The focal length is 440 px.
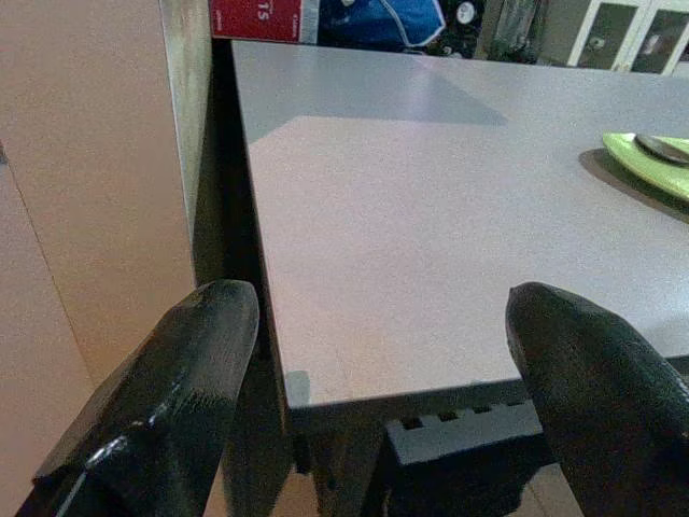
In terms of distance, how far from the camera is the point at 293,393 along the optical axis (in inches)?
6.99

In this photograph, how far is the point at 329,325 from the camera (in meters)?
0.211

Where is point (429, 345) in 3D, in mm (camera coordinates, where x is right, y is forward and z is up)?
(36, 206, -40)

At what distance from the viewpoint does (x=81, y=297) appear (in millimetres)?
296

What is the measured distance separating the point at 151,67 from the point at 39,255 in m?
0.144

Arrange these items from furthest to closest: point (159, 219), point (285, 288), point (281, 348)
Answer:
1. point (159, 219)
2. point (285, 288)
3. point (281, 348)

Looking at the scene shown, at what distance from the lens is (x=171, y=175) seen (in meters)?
0.257

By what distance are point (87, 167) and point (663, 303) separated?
0.332m

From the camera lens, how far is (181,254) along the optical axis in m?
0.292

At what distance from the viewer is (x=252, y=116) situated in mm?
433

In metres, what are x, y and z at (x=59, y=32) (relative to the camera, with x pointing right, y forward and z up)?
(-0.132, 0.196, 0.103)

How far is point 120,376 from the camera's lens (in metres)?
0.065

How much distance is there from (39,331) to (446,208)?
306 mm

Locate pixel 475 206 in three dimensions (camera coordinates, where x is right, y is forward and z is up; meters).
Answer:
(0.092, 0.325, 0.040)

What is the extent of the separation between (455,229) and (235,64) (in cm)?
46.1

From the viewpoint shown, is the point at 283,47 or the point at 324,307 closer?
the point at 324,307

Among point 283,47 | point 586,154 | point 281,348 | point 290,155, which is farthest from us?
point 283,47

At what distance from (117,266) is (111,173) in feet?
0.227

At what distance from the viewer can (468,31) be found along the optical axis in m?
1.120

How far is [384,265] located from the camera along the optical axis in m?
0.254

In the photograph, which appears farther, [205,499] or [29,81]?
[29,81]
